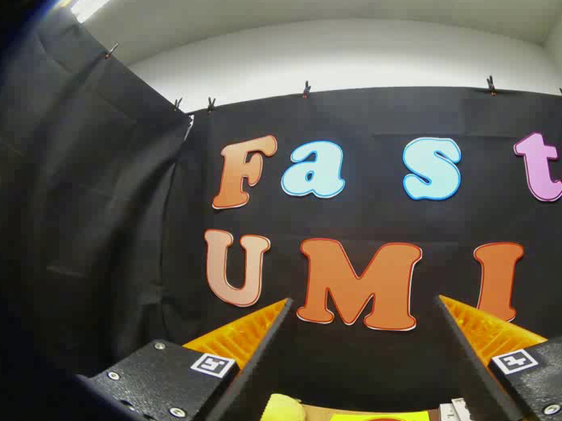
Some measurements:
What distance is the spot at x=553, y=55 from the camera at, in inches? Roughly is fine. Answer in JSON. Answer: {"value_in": 35}
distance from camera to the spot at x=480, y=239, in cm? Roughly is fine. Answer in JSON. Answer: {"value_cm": 60}
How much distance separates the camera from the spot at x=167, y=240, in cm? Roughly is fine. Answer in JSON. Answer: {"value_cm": 111}
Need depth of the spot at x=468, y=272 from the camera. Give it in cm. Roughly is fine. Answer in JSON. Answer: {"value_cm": 59}
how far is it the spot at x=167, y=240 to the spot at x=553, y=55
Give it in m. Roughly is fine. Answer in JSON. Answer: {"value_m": 3.21}
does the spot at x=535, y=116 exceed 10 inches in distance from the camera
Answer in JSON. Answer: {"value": true}
